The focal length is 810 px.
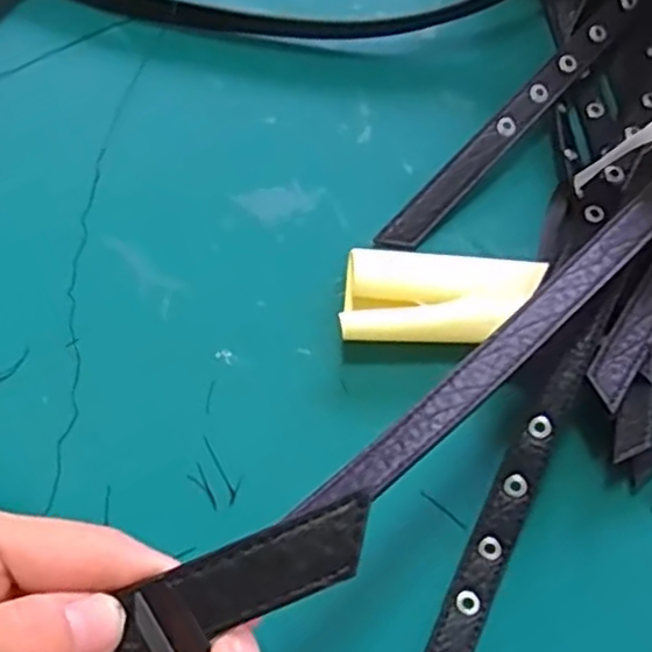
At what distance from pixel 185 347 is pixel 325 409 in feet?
0.251

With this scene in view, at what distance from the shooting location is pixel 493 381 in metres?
0.335

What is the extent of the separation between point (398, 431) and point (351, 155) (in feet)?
0.661

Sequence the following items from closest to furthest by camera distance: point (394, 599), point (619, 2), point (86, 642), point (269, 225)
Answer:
point (86, 642) < point (394, 599) < point (269, 225) < point (619, 2)

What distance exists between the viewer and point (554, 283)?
364 millimetres

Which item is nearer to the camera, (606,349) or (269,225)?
(606,349)

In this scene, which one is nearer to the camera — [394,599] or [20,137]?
[394,599]

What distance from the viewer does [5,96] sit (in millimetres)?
463

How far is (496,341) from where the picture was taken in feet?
1.136

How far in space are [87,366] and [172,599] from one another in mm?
227

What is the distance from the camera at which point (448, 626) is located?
0.356 m

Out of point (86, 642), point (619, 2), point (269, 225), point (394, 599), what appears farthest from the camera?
point (619, 2)

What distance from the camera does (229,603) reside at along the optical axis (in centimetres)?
19.3

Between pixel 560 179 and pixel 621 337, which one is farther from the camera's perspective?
pixel 560 179

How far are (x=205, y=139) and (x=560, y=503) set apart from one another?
26.9 centimetres

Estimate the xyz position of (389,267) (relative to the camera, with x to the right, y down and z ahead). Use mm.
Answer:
(32, -30, 416)

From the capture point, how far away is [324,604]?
14.19 inches

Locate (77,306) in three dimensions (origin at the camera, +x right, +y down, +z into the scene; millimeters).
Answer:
(-126, -10, 411)

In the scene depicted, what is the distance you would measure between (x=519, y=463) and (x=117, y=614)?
232 mm

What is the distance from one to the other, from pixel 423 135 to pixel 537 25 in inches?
4.58

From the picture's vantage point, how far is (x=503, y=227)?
45.3cm

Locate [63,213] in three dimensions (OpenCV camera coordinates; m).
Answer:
(-0.138, -0.059, 0.428)

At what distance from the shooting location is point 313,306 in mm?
415
